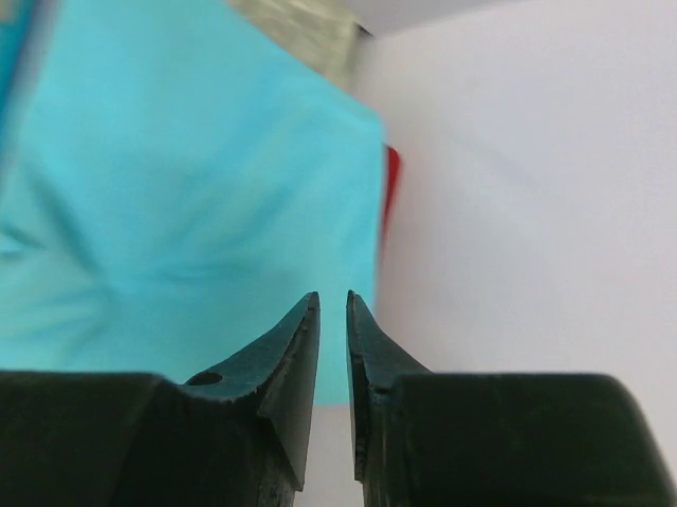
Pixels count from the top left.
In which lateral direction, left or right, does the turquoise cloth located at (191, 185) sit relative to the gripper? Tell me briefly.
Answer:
Confirmed: left.
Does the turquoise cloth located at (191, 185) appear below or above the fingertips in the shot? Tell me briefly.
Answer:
The turquoise cloth located at (191, 185) appears above the fingertips in the shot.
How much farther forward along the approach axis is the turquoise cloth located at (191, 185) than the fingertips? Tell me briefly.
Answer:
Something like 0.067 meters.
